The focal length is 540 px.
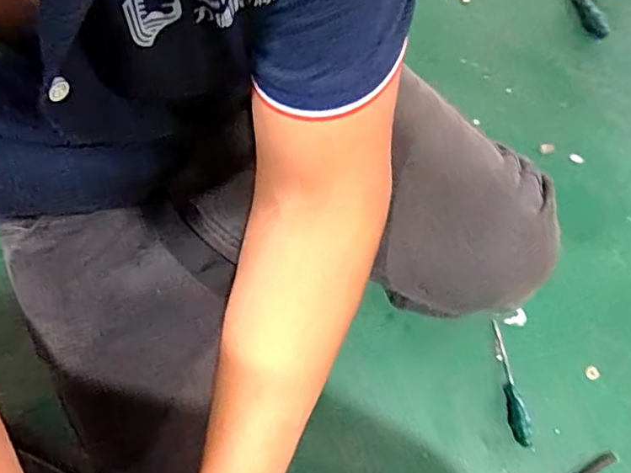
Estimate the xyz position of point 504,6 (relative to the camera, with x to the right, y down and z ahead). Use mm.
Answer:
(351, -425, 990)

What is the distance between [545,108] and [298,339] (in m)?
0.77

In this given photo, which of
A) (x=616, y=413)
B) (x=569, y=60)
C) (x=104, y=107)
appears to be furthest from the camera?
(x=569, y=60)

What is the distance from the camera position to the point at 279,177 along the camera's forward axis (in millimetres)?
356

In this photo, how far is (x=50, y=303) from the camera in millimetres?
503

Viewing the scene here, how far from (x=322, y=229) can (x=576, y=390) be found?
63.2 centimetres

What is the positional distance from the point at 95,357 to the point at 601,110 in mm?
893

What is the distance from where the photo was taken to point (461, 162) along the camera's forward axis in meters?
0.37

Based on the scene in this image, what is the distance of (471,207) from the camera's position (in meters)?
0.36

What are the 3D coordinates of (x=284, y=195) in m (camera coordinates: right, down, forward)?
(-0.019, -0.026, 0.356)

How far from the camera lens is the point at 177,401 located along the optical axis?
1.668ft

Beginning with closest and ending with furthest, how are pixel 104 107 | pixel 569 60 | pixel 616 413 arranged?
pixel 104 107, pixel 616 413, pixel 569 60

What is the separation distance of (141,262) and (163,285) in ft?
0.09

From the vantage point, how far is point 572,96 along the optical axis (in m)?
0.94

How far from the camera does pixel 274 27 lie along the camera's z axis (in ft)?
0.89

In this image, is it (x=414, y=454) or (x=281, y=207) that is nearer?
(x=281, y=207)

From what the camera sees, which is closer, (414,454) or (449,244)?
(449,244)

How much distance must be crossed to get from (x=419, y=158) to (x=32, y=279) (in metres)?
0.36

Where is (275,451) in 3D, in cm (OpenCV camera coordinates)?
(-2.6, 14.5, 36.7)

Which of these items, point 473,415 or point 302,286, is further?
point 473,415

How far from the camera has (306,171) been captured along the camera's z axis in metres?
0.34

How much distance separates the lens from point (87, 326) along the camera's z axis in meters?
0.50

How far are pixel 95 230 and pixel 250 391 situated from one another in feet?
0.70
